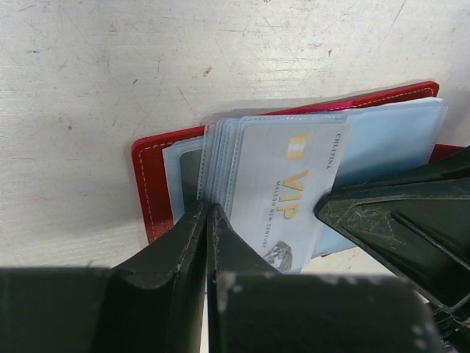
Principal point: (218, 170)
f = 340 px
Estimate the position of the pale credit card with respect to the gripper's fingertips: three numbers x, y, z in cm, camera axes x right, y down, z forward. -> [3.6, -2.4, -0.3]
